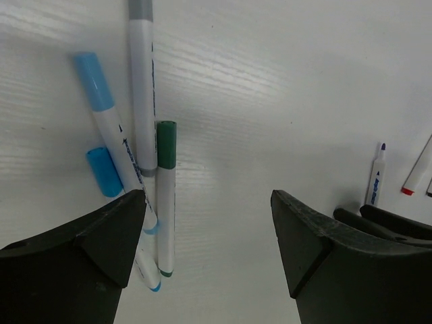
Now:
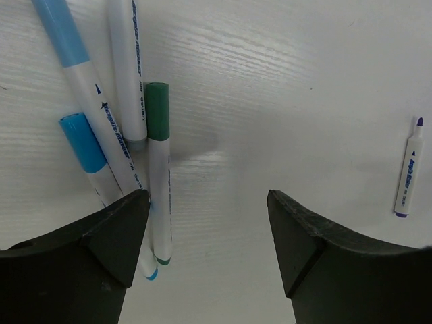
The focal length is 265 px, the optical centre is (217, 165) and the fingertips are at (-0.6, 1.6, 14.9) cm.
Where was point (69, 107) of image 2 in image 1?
[94, 142]
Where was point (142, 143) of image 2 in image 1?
[153, 172]
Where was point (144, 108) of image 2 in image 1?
[156, 142]
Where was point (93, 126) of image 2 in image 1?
[114, 158]
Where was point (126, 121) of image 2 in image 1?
[141, 153]
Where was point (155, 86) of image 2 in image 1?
[165, 124]
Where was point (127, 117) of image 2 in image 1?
[142, 150]
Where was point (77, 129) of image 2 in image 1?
[100, 160]
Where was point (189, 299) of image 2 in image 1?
[188, 309]
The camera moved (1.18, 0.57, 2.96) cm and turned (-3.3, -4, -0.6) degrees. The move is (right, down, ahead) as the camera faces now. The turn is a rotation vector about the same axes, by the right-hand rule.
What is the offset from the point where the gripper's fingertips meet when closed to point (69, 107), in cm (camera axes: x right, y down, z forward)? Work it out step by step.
Same point in image 1: (94, 142)
Lens distortion: small
Corrected for the turn = (94, 142) rotated by (3.3, 4, 0.6) degrees = (115, 126)
Disparity in x = 115 - 69 = 46 px
Pixels from centre = 115 - 217 = -102 px
Depth = (focal length · move right - pixels from centre · move ahead) / disparity = (265 · 1.18 - (-102) · 2.96) / 46 = (312.7 - (-301.92)) / 46 = 614.62 / 46 = 13.4 cm
Right of the camera = (x - centre x) · depth / focal length = (69 - 217) · 13.4 / 265 = -7.5 cm
Down from the camera = (y - centre y) · depth / focal length = (107 - 165) · 13.4 / 265 = -2.9 cm
Offset = (right, down, depth) - fingertips = (-7.5, -2.9, 13.4) - (-0.6, 1.6, 14.9) = (-6.9, -4.5, -1.5) cm
Between the fingers? no
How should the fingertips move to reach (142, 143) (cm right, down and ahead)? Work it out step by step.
Same point in image 1: (153, 172)
Lens distortion: small
Corrected for the turn = (153, 172) rotated by (3.3, 4, 0.6) degrees = (172, 156)
Disparity in x = 172 - 142 = 30 px
Pixels from centre = 172 - 217 = -45 px
Depth = (focal length · move right - pixels from centre · move ahead) / disparity = (265 · 1.18 - (-45) · 2.96) / 30 = (312.7 - (-133.2)) / 30 = 445.9 / 30 = 14.9 cm
Right of the camera = (x - centre x) · depth / focal length = (142 - 217) · 14.9 / 265 = -4.2 cm
Down from the camera = (y - centre y) · depth / focal length = (143 - 165) · 14.9 / 265 = -1.2 cm
Offset = (right, down, depth) - fingertips = (-4.2, -1.2, 14.9) - (-0.6, 1.6, 14.9) = (-3.6, -2.8, 0.0) cm
Between the fingers? no
